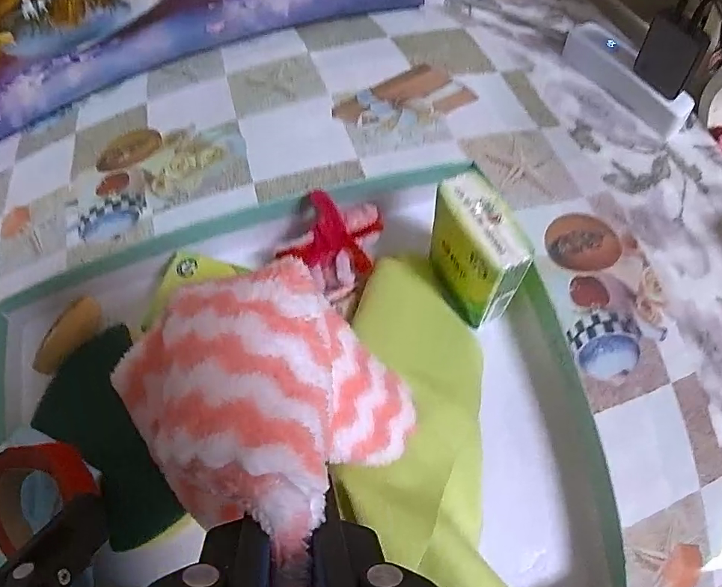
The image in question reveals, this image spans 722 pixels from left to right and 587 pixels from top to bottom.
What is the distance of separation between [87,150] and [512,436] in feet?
1.151

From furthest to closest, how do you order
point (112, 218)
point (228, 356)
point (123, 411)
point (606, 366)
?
point (112, 218) > point (606, 366) > point (123, 411) > point (228, 356)

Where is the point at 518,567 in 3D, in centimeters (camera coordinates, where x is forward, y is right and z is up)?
(17.8, 7.9, -12.2)

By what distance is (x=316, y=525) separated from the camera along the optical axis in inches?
3.64

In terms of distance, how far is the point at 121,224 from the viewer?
0.880 ft

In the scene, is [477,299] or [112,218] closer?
[477,299]

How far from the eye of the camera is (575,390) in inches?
7.58

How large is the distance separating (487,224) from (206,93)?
9.83 inches

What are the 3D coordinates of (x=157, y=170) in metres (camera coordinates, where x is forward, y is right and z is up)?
(0.286, -0.135, 0.089)

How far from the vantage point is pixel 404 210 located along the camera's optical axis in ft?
0.857

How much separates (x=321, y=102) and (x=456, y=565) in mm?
290

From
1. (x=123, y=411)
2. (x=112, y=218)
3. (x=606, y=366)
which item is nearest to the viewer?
(x=123, y=411)

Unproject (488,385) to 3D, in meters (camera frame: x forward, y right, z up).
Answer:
(0.216, 0.064, -0.043)

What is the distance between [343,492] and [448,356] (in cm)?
8.1

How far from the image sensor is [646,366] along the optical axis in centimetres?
22.3

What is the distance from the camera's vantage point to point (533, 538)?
0.603ft

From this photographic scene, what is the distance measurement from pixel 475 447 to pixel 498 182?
165mm

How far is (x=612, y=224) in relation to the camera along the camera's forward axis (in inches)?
10.29

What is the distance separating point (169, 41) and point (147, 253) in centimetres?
22.8

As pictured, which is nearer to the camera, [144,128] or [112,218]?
[112,218]

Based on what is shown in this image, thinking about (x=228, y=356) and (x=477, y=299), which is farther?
(x=477, y=299)

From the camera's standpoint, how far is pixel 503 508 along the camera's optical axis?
0.191 meters

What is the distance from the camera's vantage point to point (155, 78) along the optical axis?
337 millimetres
